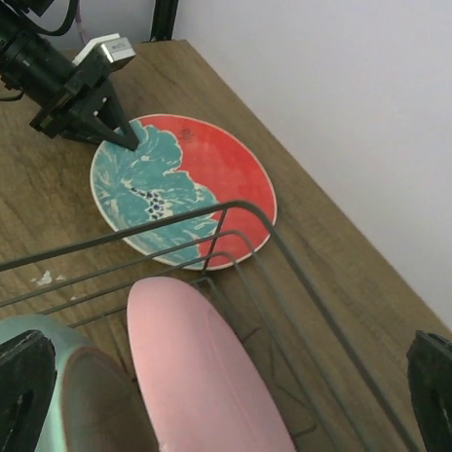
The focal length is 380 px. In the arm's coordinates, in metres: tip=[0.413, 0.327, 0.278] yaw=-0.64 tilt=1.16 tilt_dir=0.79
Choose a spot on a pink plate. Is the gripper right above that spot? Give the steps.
Pink plate: at (208, 400)
Going straight down, the gripper lands at: (171, 425)
Offset right in the picture ≈ 0.016 m
Offset up in the picture ≈ 0.012 m
Picture right, in the arm's axes = (cos(yaw), sin(yaw)) = (cos(-0.64), sin(-0.64)) = (0.802, -0.597)
Picture up, in the arm's axes = (-sin(yaw), cos(yaw)) = (0.597, 0.802)
Move = offset right × picture right + offset up × picture up = 0.016 × (0.802, -0.597) + 0.012 × (0.597, 0.802) = (0.020, 0.000) m
New position = tip + move = (0.413, 0.327) + (0.020, 0.000) = (0.433, 0.327) m
Length of the move = √(0.020² + 0.000²) = 0.02000 m
Lined up (within 0.02 m)? 0.02000 ≥ 0.02, so no
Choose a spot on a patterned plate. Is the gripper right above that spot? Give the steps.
Patterned plate: at (189, 165)
Going straight down, the gripper lands at: (171, 425)
Offset right in the picture ≈ 0.018 m
Offset up in the picture ≈ 0.325 m
Picture right, in the arm's axes = (cos(yaw), sin(yaw)) = (cos(-0.64), sin(-0.64)) = (0.802, -0.597)
Picture up, in the arm's axes = (-sin(yaw), cos(yaw)) = (0.597, 0.802)
Move = offset right × picture right + offset up × picture up = 0.018 × (0.802, -0.597) + 0.325 × (0.597, 0.802) = (0.208, 0.250) m
New position = tip + move = (0.413, 0.327) + (0.208, 0.250) = (0.621, 0.577) m
Length of the move = √(0.208² + 0.250²) = 0.325 m
Lined up (within 0.02 m)? 0.325 ≥ 0.02, so no
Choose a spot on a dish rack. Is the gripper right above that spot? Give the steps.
Dish rack: at (260, 308)
Going straight down, the gripper lands at: (171, 425)
Offset right in the picture ≈ 0.111 m
Offset up in the picture ≈ 0.151 m
Picture right, in the arm's axes = (cos(yaw), sin(yaw)) = (cos(-0.64), sin(-0.64)) = (0.802, -0.597)
Picture up, in the arm's axes = (-sin(yaw), cos(yaw)) = (0.597, 0.802)
Move = offset right × picture right + offset up × picture up = 0.111 × (0.802, -0.597) + 0.151 × (0.597, 0.802) = (0.179, 0.055) m
New position = tip + move = (0.413, 0.327) + (0.179, 0.055) = (0.592, 0.382) m
Length of the move = √(0.179² + 0.055²) = 0.187 m
Lined up (within 0.02 m)? 0.187 ≥ 0.02, so no
